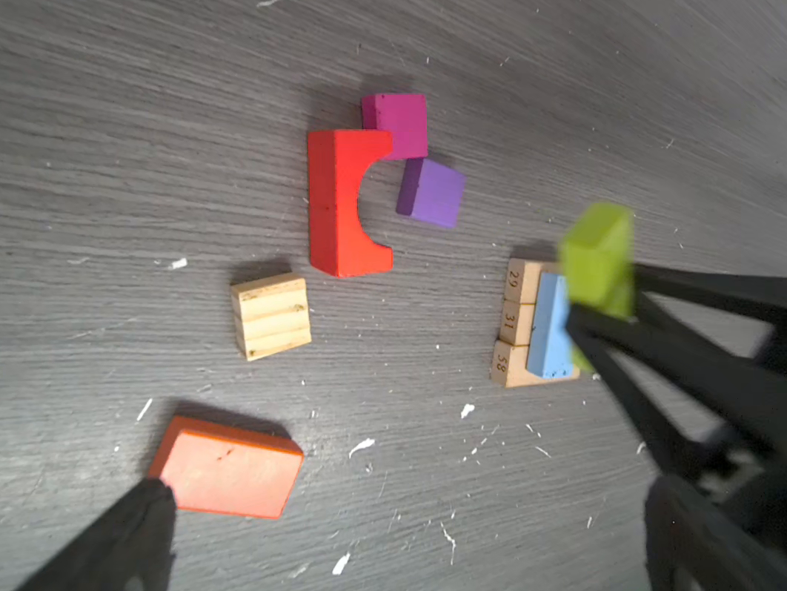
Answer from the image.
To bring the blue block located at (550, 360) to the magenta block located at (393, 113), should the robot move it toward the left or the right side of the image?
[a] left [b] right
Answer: a
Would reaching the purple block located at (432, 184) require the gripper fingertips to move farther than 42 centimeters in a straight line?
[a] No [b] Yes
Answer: a
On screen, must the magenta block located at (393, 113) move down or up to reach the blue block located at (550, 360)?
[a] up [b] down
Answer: b
